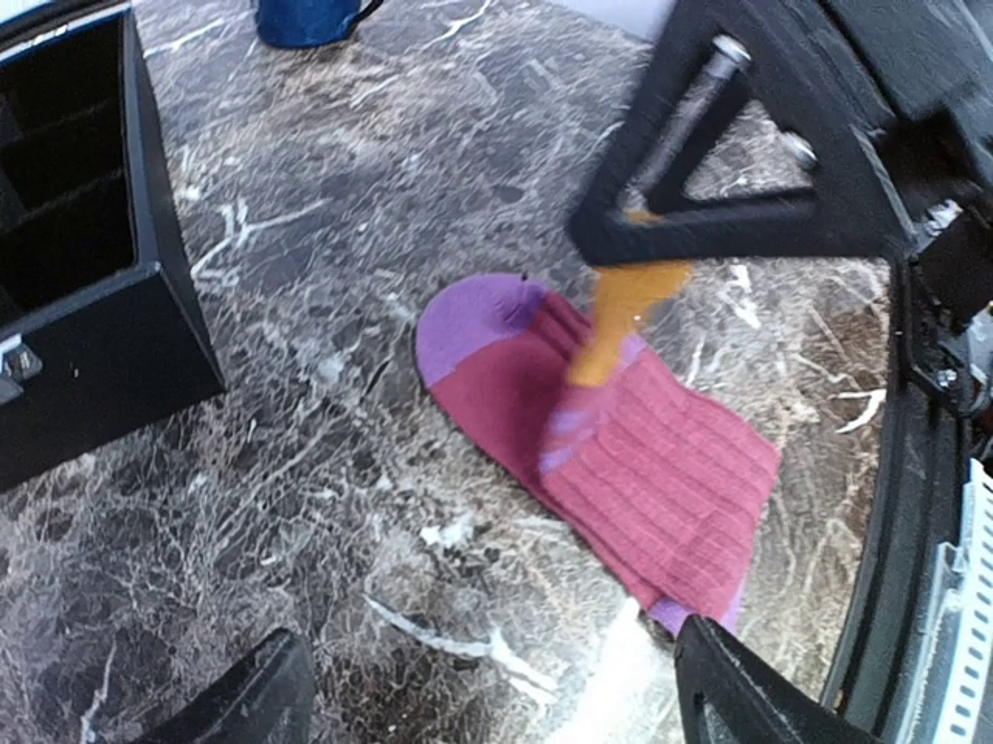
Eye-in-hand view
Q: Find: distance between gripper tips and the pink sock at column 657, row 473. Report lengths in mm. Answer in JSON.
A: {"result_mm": 117}
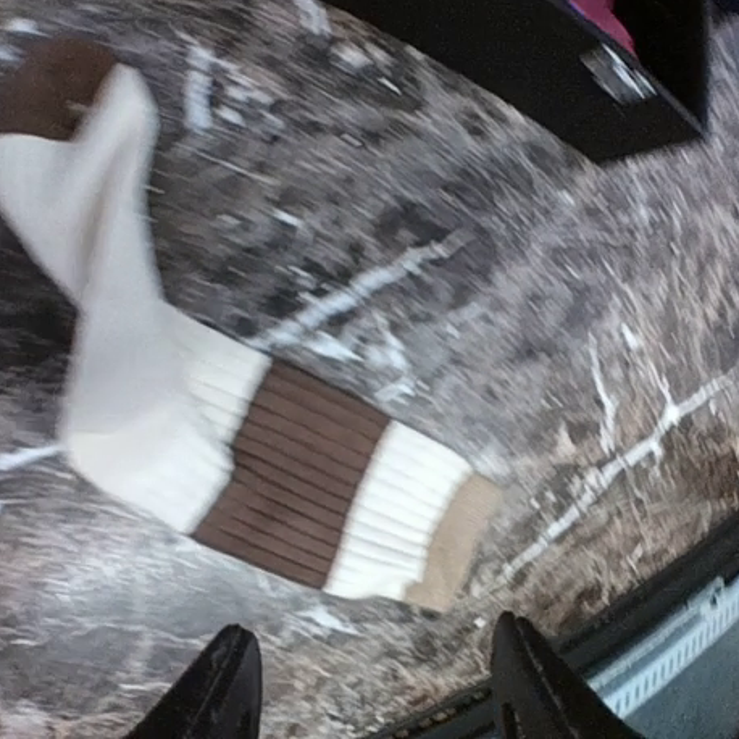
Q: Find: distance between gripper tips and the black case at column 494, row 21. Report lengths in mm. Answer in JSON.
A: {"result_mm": 227}
